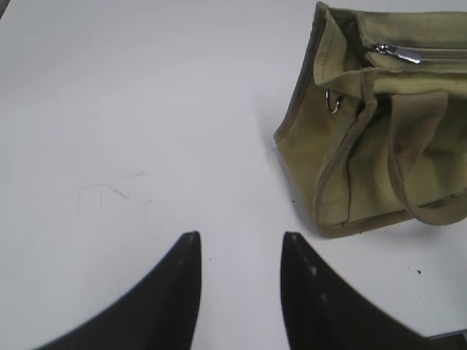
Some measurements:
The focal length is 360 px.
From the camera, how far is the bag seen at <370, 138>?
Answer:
approximately 0.322 m
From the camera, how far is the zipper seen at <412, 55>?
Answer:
approximately 0.307 m
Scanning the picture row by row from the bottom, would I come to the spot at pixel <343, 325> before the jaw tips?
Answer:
yes
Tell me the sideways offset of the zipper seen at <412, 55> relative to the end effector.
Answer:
0.147 m right
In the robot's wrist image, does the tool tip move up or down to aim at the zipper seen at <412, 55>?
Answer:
up
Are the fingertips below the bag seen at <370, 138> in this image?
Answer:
yes
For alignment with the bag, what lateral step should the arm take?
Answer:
0.118 m right
